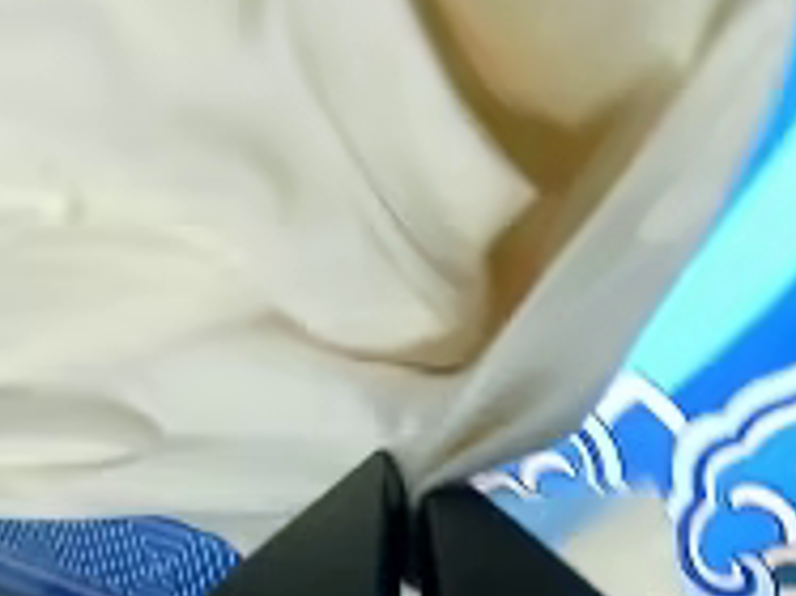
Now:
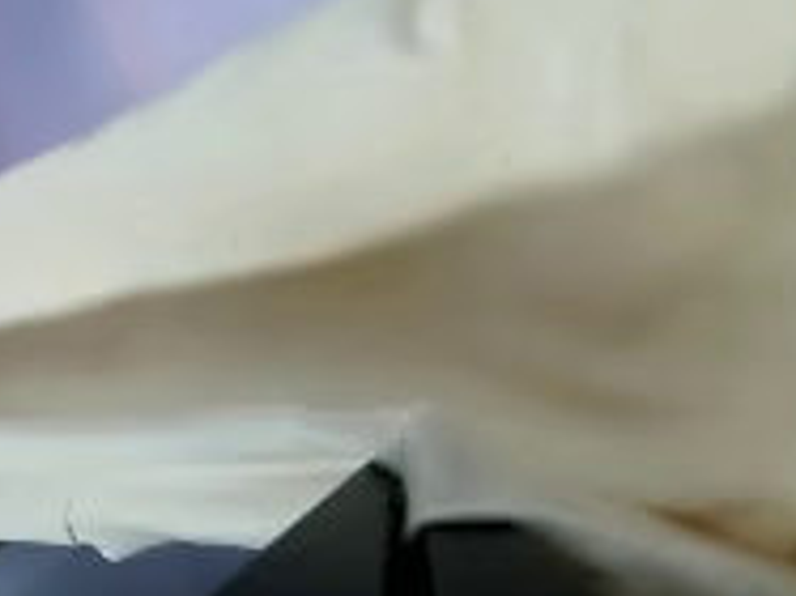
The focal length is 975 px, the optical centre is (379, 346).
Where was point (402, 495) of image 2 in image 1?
on the gripper
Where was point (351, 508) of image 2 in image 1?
on the gripper
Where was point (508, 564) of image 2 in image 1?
on the gripper
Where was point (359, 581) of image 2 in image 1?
on the gripper
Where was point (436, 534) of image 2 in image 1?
on the gripper
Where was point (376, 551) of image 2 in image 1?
on the gripper
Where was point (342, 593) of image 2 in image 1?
on the gripper
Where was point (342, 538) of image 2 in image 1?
on the gripper
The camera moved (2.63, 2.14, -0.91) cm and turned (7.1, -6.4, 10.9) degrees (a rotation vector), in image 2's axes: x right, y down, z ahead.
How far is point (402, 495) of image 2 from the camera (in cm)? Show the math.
Match in image 1: it moves with the camera, so can't triangulate
Estimated depth ~ 14.4 cm
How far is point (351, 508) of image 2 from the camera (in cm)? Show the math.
Match in image 1: it moves with the camera, so can't triangulate
Estimated depth ~ 13.7 cm
